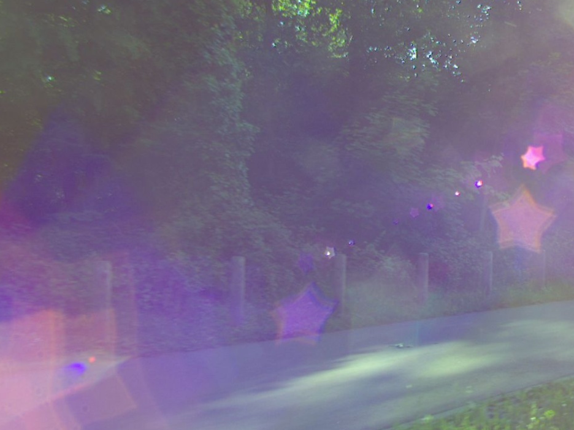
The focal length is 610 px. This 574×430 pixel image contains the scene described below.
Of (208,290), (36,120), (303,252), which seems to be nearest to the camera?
(208,290)

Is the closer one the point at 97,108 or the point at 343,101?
the point at 97,108

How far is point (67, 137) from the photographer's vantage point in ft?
46.7

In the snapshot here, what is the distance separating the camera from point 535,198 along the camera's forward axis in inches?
759

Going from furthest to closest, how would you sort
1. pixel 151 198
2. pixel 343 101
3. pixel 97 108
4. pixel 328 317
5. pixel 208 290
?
pixel 343 101 > pixel 151 198 > pixel 97 108 > pixel 208 290 > pixel 328 317

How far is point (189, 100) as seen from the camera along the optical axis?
983cm

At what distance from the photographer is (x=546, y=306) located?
966 cm

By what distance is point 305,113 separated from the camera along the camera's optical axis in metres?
21.5

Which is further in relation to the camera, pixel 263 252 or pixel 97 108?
pixel 97 108

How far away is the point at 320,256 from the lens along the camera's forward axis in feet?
32.6

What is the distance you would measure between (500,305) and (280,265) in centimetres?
365

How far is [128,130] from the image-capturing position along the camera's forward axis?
15966mm

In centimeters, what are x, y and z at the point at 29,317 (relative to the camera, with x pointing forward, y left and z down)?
(741, 291, 114)

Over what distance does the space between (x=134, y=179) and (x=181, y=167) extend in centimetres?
530

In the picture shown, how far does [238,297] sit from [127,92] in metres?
9.42

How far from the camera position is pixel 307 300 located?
347 inches

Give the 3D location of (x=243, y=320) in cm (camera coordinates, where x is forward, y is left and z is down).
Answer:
(748, 51, 123)

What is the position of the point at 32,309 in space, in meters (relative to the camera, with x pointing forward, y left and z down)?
(7.54, 2.92, 1.06)

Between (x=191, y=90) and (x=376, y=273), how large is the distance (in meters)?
4.18

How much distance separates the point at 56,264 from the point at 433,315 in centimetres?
525

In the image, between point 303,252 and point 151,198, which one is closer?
point 303,252

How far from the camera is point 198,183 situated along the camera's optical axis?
10.1 metres

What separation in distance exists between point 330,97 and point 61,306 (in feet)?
42.8
